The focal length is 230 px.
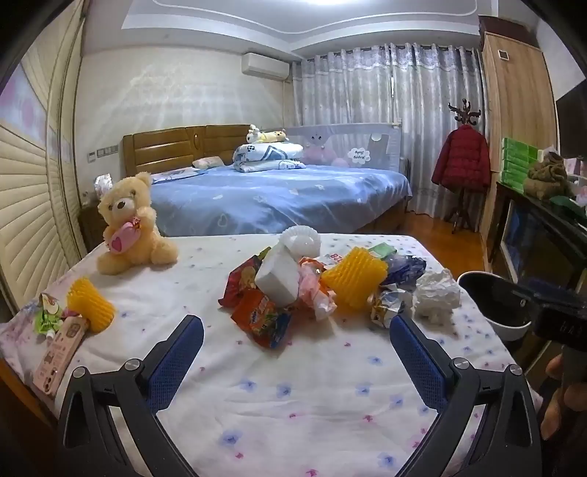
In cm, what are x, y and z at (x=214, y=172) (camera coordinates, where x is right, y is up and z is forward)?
(-73.5, 71.4, 184.0)

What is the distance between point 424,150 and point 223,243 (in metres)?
2.375

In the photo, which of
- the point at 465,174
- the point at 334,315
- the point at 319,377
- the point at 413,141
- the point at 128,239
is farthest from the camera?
the point at 413,141

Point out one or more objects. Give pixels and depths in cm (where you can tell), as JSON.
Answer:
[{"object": "green wrapper", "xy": [46, 312]}, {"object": "flowered bedsheet", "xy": [294, 396], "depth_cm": 19.4}, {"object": "crumpled white tissue", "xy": [437, 295], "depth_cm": 26.6}, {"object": "orange snack wrapper", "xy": [266, 321], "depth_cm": 26.6}, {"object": "silver wrapper", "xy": [389, 305], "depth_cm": 27.1}, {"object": "yellow foam net", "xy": [354, 281]}]

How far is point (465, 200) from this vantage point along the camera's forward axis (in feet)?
6.221

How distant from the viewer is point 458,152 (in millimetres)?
1616

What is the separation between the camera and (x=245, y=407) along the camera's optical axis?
0.181 metres

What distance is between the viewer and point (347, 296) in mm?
292

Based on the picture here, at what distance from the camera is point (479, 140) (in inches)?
55.13

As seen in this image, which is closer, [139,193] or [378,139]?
[139,193]

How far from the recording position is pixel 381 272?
11.54 inches

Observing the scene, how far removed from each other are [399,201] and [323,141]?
96.5 cm

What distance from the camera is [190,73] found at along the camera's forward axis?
1535 millimetres

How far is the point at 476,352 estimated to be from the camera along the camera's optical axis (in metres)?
0.212

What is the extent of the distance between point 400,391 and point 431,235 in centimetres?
197.0

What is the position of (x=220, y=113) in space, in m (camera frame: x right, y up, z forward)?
(-0.807, 1.460, 1.975)

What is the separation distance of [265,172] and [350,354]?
1.566 m

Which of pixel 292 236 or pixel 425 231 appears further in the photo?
pixel 425 231
